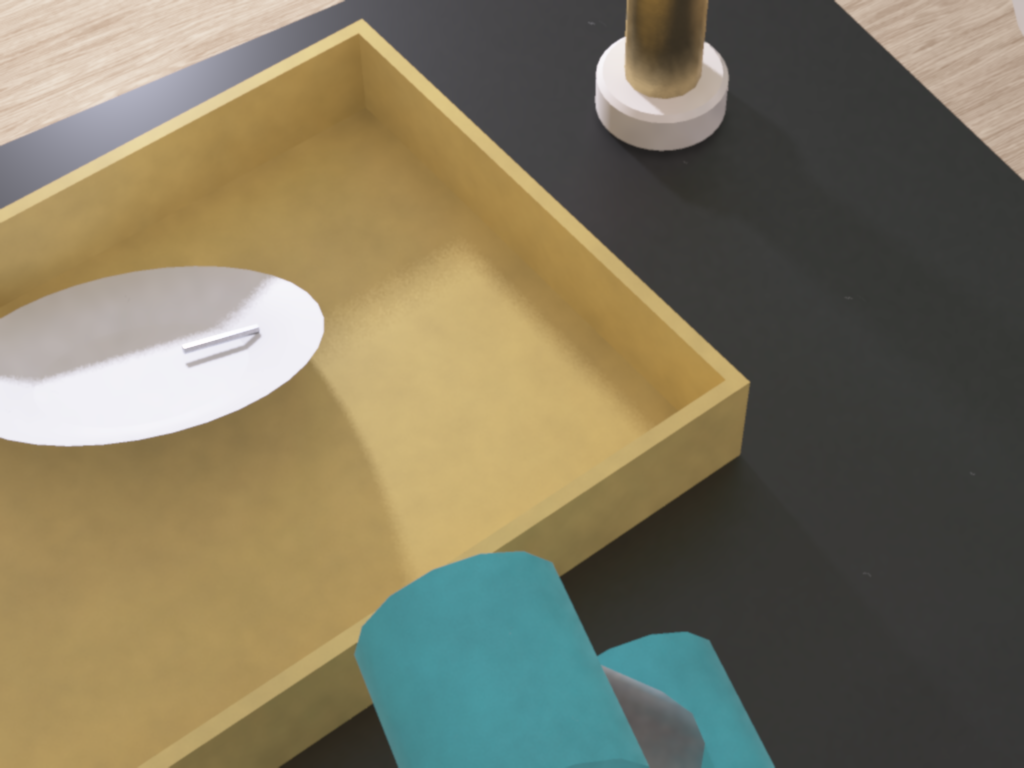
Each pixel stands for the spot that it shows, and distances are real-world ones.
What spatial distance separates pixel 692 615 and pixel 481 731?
0.394m

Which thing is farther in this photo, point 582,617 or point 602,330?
point 602,330

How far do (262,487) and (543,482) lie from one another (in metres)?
0.174

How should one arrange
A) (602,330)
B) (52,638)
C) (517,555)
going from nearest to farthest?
(517,555) → (52,638) → (602,330)

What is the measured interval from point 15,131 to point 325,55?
3.730 ft

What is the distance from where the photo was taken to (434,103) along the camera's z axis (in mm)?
1349

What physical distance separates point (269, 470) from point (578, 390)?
0.202 metres

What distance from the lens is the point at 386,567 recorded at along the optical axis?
1.216 m

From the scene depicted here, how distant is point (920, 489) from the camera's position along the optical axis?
1.249 metres

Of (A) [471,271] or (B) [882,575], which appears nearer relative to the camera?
(B) [882,575]

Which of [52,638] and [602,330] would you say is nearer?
[52,638]

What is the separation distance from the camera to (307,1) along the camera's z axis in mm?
2548

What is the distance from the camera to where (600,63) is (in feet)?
4.690

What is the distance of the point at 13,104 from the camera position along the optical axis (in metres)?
2.445

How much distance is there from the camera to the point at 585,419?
4.200ft

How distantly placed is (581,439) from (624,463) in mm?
102

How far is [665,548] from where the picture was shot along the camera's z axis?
1225 millimetres

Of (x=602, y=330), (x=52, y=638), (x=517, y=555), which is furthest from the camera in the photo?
(x=602, y=330)

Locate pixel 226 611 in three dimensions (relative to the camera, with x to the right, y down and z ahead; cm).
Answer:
(-16.9, 13.5, 119.9)

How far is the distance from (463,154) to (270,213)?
0.143m

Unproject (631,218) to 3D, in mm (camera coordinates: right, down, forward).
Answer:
(82, -113, 1385)

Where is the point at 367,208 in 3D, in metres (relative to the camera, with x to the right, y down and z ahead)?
(-0.099, -0.120, 1.389)

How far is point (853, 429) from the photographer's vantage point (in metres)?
1.277
